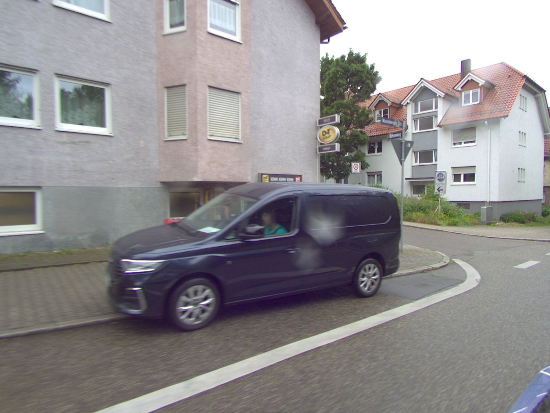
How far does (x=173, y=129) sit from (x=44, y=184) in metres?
3.29

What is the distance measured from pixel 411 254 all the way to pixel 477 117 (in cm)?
1871

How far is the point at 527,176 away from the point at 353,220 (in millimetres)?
28645

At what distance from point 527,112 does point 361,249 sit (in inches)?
1128

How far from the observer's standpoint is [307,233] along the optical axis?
4942 mm

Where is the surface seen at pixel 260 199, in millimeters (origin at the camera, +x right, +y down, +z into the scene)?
(-201, -88, 4589)

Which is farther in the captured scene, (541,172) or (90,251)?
(541,172)

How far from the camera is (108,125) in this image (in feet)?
28.8

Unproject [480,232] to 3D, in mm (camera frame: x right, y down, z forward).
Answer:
(9361, 1147, 15485)

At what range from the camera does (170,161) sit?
9.41 metres

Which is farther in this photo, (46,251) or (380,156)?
(380,156)

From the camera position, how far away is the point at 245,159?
10.0 m

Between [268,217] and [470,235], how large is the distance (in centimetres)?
1270

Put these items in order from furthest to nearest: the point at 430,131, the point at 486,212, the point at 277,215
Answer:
the point at 430,131 > the point at 486,212 > the point at 277,215

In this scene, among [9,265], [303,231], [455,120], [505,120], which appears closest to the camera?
[303,231]

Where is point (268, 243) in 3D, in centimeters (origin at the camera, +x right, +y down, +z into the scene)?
(-8, 48, 462)

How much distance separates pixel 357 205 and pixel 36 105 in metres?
7.47

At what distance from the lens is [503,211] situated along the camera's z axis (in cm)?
2339

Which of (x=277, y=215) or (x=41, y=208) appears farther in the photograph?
(x=41, y=208)

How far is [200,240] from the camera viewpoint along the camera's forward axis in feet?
13.9

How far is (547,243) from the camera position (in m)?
12.3

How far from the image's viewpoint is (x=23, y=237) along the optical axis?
25.0ft

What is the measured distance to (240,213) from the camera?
4.56 meters
